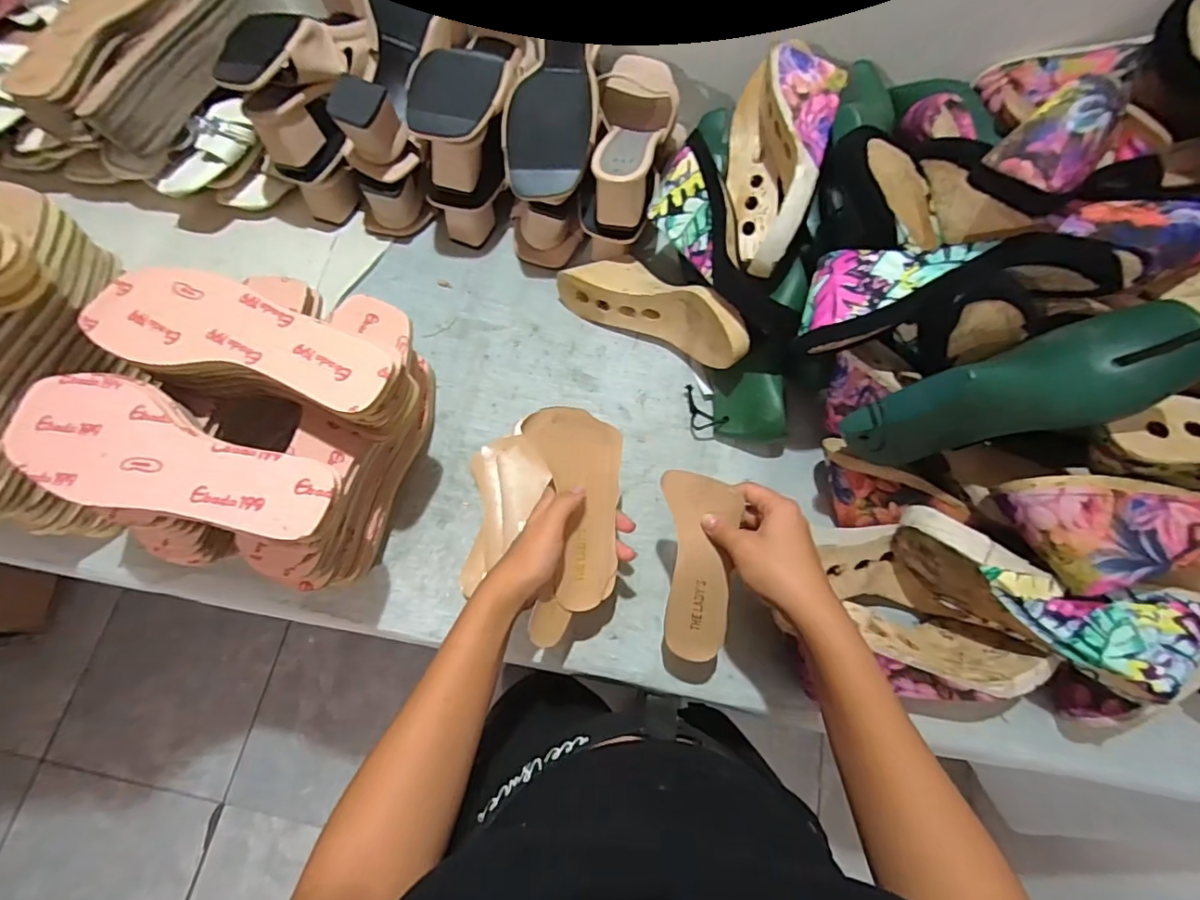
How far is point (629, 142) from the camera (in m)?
0.552
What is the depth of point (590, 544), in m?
0.449
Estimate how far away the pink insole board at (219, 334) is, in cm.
40.7
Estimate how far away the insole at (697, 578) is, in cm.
44.1
